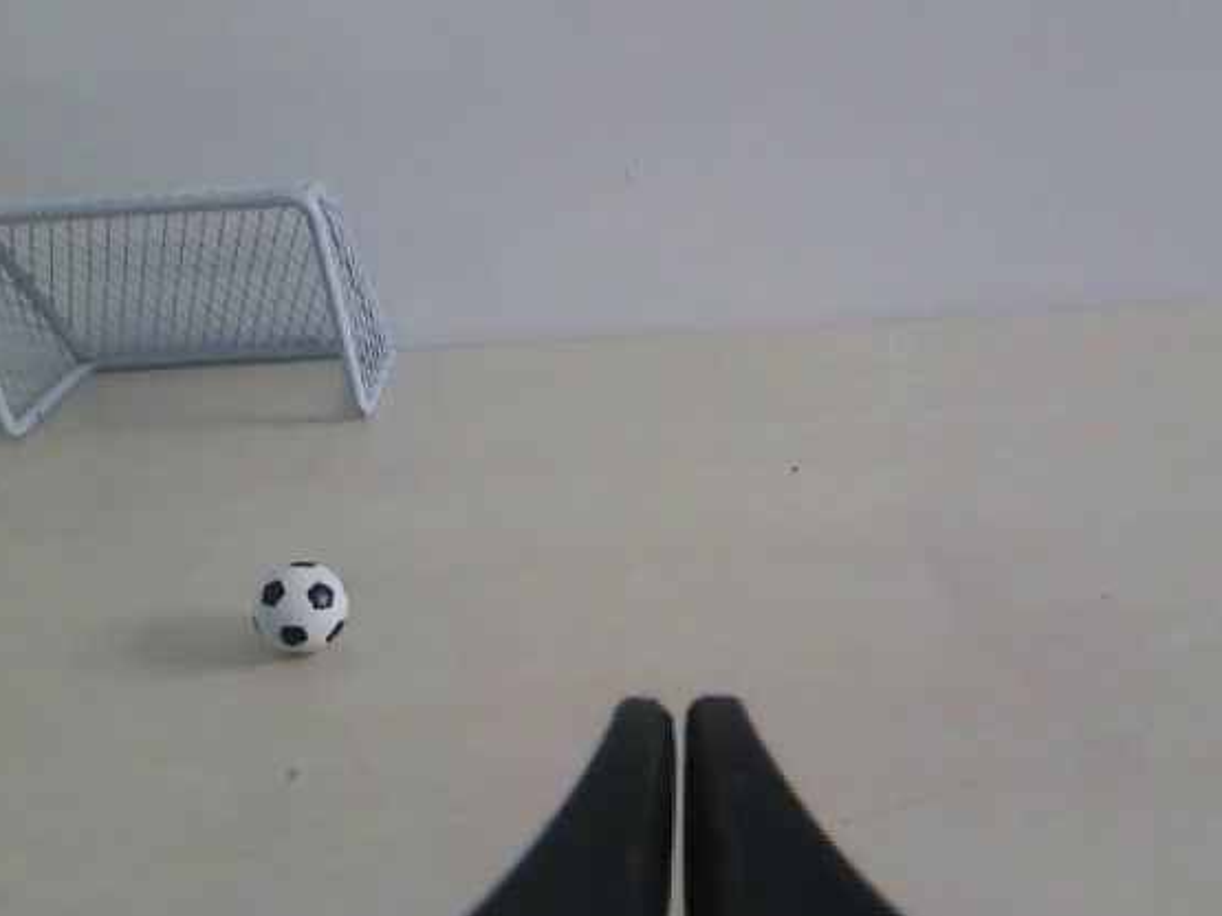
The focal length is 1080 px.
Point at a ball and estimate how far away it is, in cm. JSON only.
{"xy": [302, 600], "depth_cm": 42.2}
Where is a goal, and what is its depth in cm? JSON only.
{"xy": [208, 276], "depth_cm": 65.1}
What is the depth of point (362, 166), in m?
0.63
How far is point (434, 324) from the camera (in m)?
0.69
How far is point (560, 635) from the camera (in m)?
0.44
